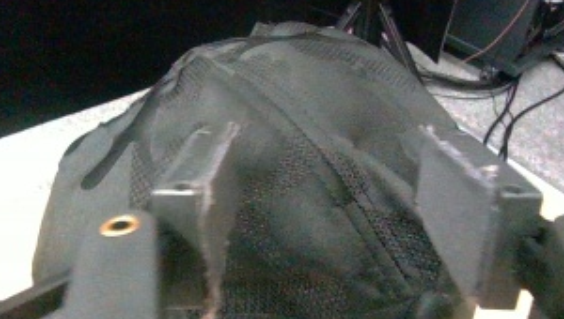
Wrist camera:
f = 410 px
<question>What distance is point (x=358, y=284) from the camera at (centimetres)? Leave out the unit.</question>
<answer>12</answer>
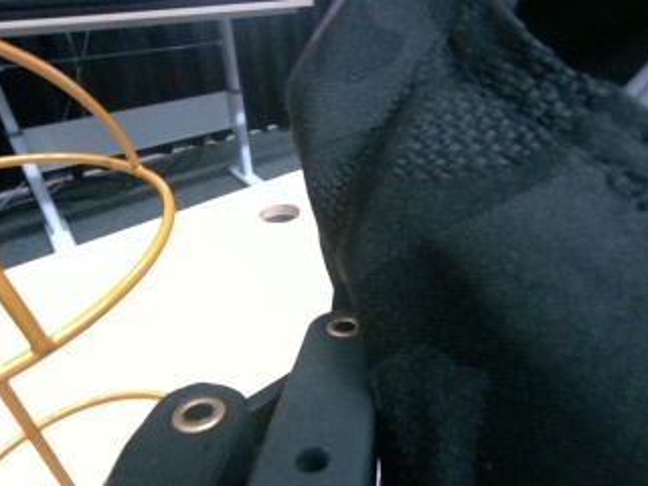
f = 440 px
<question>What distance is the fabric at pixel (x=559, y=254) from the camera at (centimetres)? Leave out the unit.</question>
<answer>5</answer>
